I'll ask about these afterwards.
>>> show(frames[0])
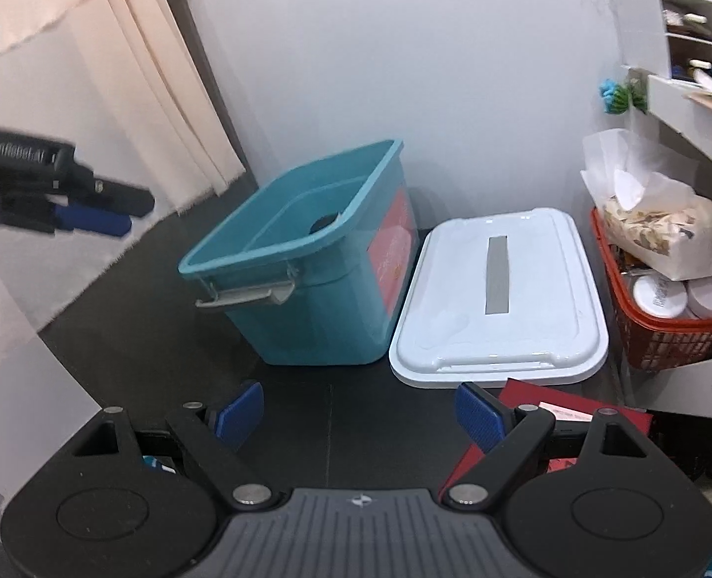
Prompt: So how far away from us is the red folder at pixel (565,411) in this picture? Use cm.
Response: Approximately 20 cm.

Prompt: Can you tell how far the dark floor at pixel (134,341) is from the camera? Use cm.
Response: Approximately 34 cm.

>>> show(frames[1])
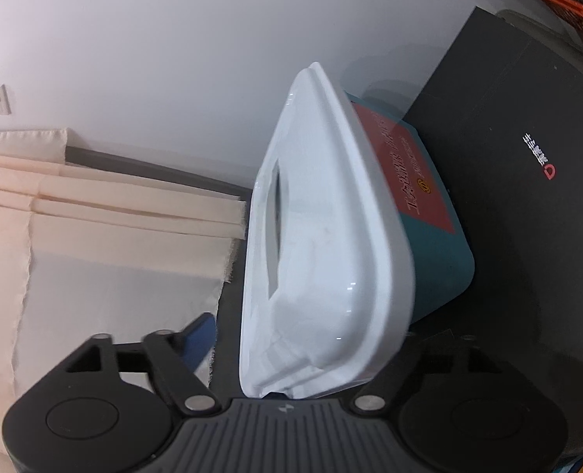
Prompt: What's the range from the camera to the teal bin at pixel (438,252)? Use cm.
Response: Approximately 20 cm.

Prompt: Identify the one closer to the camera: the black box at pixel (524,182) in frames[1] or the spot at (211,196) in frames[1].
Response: The black box at pixel (524,182) in frames[1].

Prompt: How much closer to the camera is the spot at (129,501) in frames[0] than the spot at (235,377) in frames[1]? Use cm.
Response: 28 cm.

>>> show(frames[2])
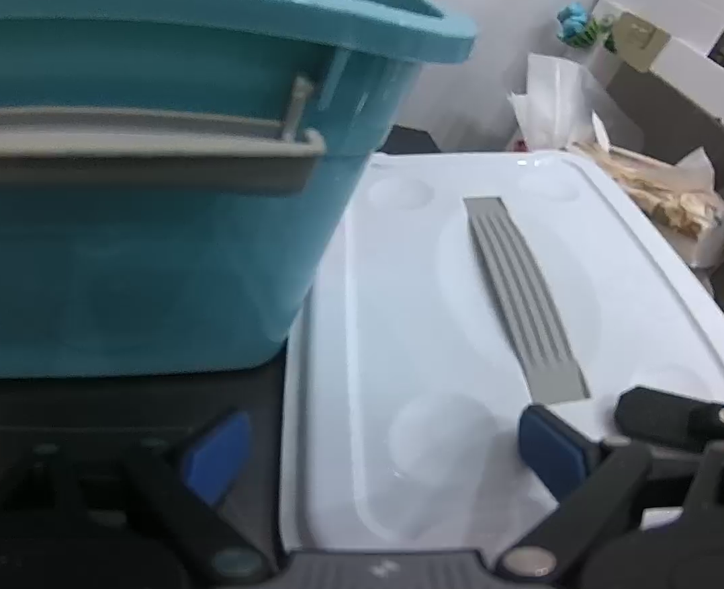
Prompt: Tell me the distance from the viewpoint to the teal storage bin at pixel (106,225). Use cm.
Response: Approximately 12 cm.

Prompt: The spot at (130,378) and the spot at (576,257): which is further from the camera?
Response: The spot at (576,257).

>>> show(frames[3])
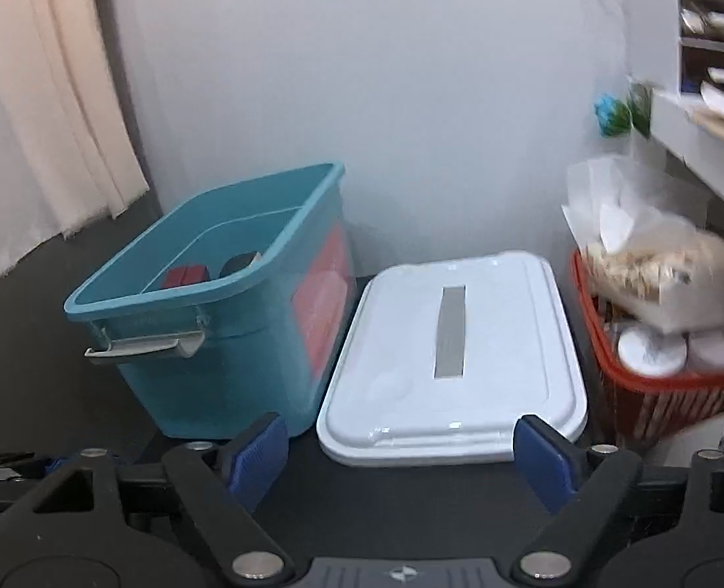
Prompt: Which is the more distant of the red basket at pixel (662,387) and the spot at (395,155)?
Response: The spot at (395,155).

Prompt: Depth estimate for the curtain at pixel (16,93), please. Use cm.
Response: Approximately 38 cm.

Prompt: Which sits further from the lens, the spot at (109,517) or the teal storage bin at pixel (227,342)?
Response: The teal storage bin at pixel (227,342).

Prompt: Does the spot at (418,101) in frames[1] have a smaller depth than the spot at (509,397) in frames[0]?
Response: Nope.

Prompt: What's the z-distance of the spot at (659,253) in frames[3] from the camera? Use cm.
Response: Approximately 29 cm.

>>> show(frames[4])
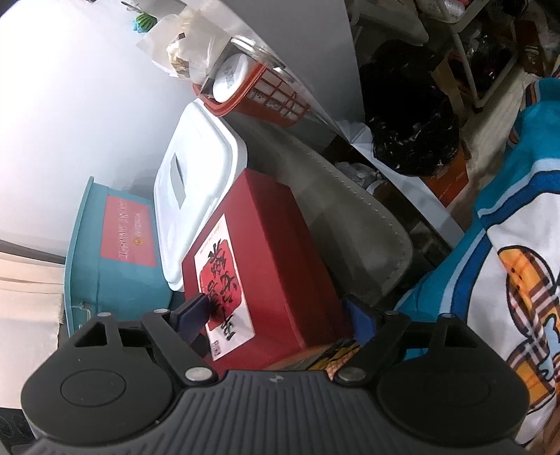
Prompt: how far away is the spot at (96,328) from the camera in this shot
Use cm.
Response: Approximately 7 cm.

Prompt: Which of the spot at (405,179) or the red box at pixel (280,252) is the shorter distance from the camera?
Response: The red box at pixel (280,252).

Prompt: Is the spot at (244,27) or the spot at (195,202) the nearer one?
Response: The spot at (244,27).

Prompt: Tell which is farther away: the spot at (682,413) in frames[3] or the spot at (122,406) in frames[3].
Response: The spot at (122,406) in frames[3].

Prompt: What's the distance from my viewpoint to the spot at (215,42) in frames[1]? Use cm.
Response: Approximately 33 cm.

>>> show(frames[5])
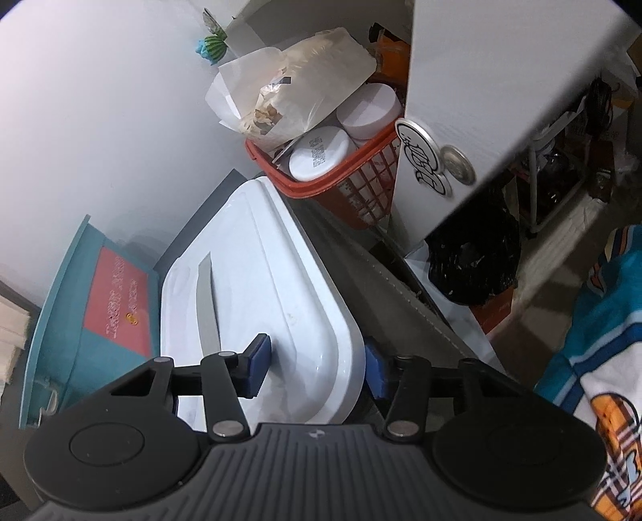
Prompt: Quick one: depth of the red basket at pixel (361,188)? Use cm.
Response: Approximately 22 cm.

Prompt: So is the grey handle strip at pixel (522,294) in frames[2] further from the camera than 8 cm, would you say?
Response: Yep.

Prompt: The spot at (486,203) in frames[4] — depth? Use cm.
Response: Approximately 12 cm.

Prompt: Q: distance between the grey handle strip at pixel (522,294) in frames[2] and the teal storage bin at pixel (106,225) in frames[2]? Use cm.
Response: Approximately 17 cm.

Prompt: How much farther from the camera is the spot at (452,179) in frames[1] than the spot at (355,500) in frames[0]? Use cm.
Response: 21 cm.

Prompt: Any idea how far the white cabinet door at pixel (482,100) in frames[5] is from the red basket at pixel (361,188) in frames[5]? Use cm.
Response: Approximately 17 cm.

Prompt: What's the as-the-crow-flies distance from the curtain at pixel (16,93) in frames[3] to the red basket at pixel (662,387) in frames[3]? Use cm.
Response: Approximately 63 cm.

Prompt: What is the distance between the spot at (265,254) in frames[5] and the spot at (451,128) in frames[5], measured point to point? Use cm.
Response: Approximately 12 cm.

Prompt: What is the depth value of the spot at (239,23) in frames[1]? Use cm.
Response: Approximately 31 cm.

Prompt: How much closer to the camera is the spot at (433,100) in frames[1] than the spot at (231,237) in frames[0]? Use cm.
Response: 11 cm.

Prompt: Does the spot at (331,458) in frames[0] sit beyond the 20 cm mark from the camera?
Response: Yep.

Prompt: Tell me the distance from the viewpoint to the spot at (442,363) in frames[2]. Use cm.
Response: Approximately 19 cm.

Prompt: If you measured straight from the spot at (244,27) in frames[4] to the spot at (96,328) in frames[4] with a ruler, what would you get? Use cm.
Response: Approximately 11 cm.

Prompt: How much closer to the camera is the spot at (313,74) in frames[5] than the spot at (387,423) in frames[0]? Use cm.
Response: 13 cm.

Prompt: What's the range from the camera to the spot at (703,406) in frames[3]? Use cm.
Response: Approximately 29 cm.

